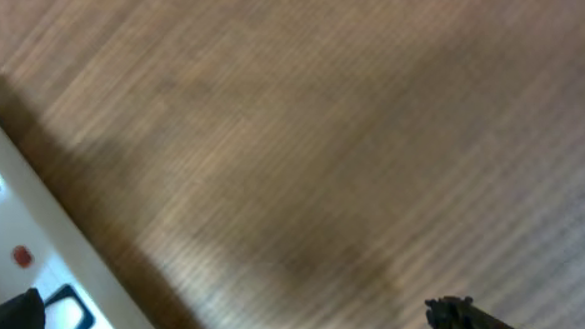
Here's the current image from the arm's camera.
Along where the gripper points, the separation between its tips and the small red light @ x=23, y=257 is 0.03 metres.
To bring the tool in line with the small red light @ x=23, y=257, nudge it left.
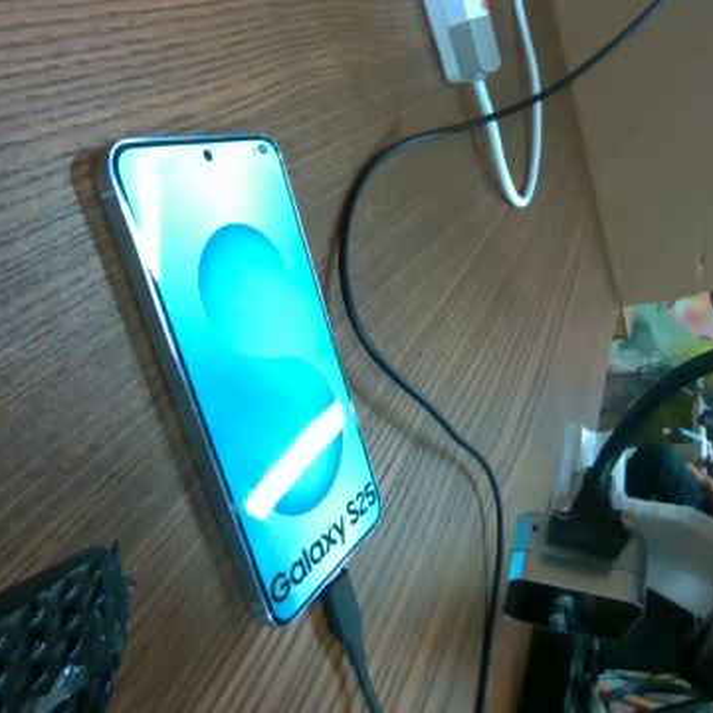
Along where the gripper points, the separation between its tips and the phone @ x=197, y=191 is 0.11 metres.
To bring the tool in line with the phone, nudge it left.
